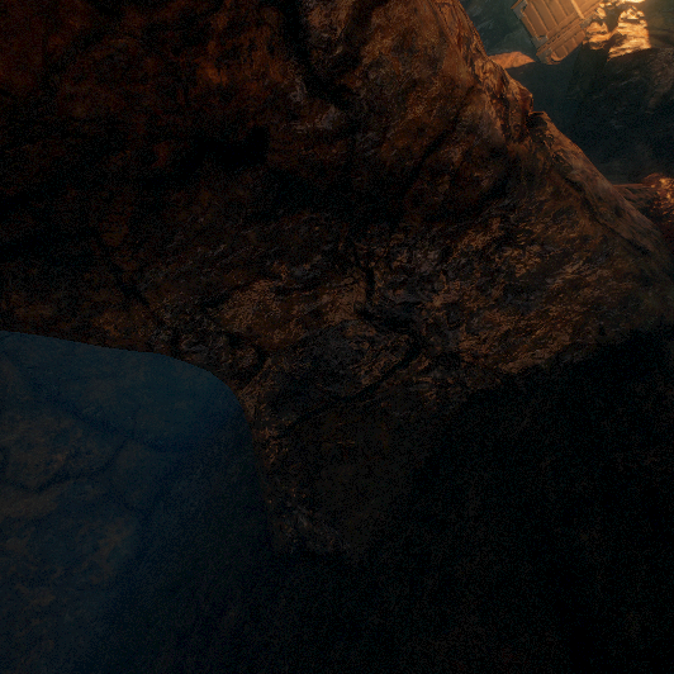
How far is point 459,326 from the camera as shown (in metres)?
3.14

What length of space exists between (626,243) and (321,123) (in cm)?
219

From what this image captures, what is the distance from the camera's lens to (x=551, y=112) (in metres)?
5.97

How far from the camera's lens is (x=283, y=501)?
12.5 feet

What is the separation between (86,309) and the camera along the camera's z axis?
314cm

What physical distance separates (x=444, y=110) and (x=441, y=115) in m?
0.03

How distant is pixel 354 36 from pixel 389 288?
1.71 metres

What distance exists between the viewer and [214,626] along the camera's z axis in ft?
13.5

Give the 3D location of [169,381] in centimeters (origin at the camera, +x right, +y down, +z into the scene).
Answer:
(-434, 114, 1065)

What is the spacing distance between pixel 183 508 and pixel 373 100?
679cm

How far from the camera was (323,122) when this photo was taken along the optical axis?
2.29 m

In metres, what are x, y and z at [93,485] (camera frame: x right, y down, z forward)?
(-4.46, 2.71, 7.65)

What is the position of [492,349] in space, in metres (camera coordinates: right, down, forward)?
(1.17, 0.08, 3.03)

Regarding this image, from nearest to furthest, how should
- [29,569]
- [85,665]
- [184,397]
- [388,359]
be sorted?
[388,359], [85,665], [29,569], [184,397]

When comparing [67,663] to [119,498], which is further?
[119,498]

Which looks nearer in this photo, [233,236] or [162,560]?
[233,236]

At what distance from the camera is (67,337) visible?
3.22 meters

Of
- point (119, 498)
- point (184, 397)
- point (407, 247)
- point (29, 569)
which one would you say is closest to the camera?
point (407, 247)

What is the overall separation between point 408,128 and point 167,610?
5620 mm

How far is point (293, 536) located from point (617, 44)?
6421mm

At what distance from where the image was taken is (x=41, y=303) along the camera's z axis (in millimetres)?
2934

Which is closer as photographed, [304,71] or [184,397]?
[304,71]

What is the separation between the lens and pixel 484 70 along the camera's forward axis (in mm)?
2756
